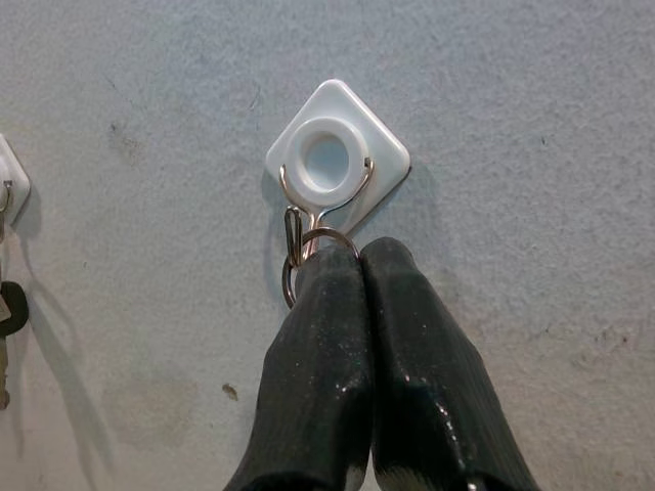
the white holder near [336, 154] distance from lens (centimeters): 14
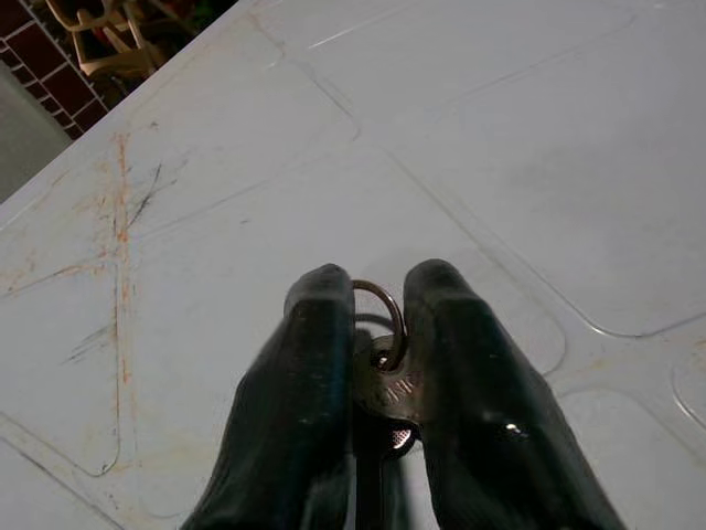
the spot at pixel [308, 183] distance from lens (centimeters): 17
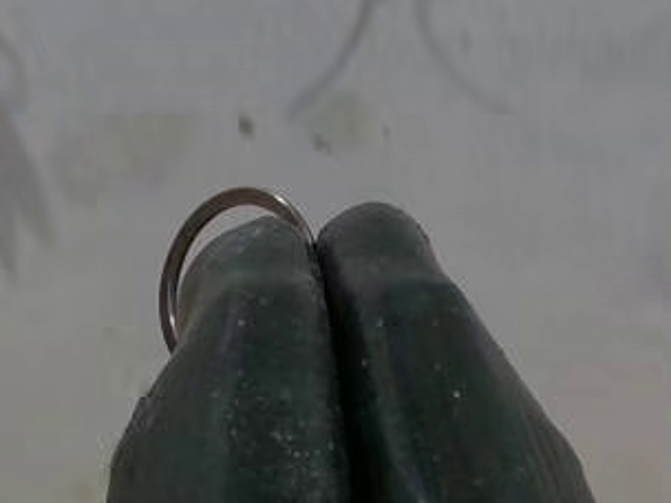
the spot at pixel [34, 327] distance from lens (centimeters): 47
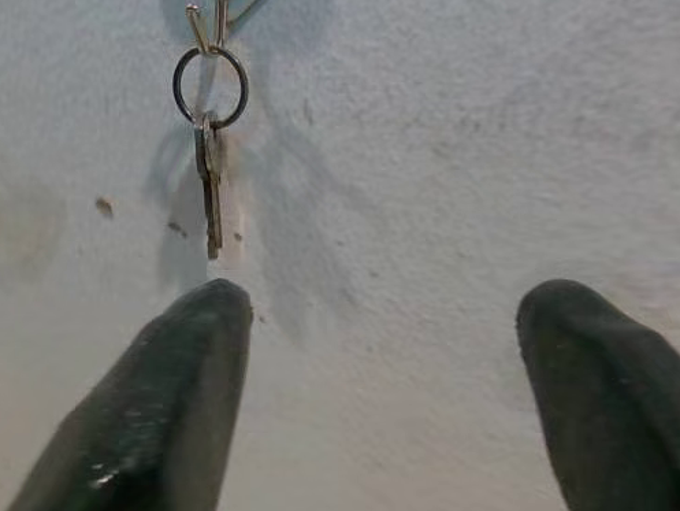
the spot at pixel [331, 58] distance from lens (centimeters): 19
